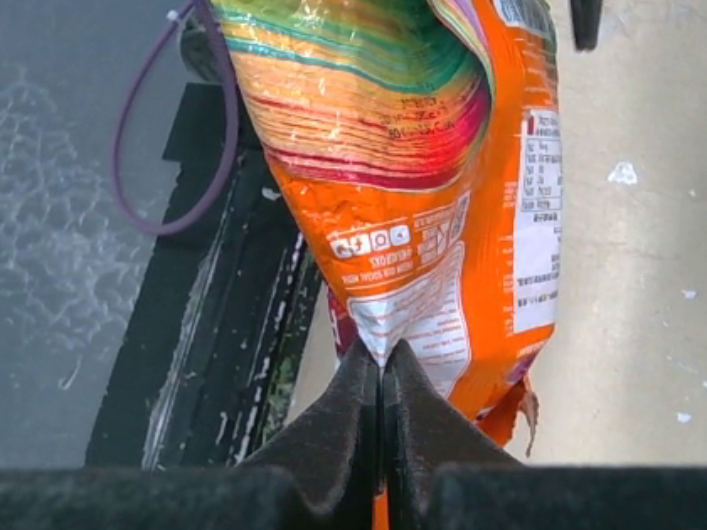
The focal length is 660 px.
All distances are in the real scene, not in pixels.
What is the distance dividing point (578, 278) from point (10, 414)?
400 millimetres

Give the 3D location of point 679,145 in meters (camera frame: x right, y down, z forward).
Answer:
(0.204, -0.075, 0.403)

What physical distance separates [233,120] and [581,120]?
24.6 cm

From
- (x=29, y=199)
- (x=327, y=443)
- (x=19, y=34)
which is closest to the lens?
(x=327, y=443)

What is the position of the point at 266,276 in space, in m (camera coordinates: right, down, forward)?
(-0.059, 0.008, 0.456)

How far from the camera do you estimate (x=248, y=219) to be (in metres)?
0.47

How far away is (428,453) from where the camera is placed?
8.3 cm

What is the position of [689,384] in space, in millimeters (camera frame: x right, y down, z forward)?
(189, 67, 359)

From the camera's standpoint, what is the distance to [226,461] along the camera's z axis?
1.387 ft

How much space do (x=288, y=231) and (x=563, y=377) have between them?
0.21 meters

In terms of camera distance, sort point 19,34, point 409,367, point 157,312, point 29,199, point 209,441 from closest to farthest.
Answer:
point 409,367 → point 209,441 → point 157,312 → point 29,199 → point 19,34

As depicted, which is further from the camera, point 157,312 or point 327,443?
point 157,312

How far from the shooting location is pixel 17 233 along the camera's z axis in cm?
52.7

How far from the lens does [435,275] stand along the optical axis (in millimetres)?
141

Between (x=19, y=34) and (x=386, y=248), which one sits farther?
(x=19, y=34)

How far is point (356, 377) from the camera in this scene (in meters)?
0.12

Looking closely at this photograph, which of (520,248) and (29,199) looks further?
(29,199)

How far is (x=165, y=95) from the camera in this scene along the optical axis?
526 millimetres

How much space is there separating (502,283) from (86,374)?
38.7cm

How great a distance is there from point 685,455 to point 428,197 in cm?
29.8

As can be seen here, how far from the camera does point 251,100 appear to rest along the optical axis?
12.3 cm

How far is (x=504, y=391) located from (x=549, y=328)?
0.02 meters

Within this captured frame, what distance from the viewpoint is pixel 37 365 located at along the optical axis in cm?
48.2
